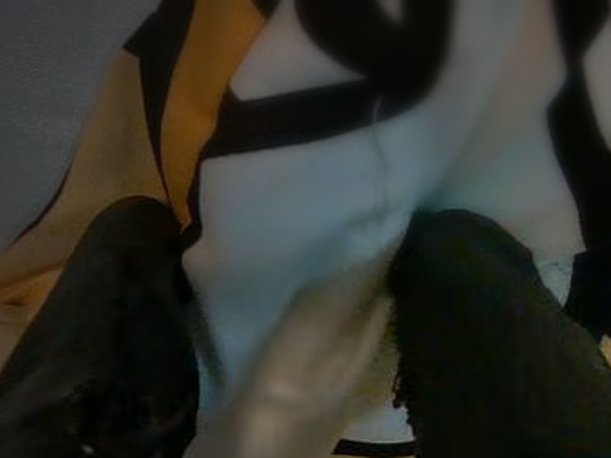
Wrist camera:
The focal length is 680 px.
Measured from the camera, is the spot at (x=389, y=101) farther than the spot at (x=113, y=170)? No
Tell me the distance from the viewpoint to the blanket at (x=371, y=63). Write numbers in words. Seven centimetres
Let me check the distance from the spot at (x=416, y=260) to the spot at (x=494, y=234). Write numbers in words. One centimetre
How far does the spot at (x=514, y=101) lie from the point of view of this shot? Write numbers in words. Eight centimetres
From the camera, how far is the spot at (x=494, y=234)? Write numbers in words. Eight centimetres
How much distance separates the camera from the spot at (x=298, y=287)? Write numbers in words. Eight centimetres
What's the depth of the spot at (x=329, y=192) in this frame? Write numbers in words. Eight centimetres
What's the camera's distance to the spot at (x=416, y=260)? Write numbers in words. Eight centimetres
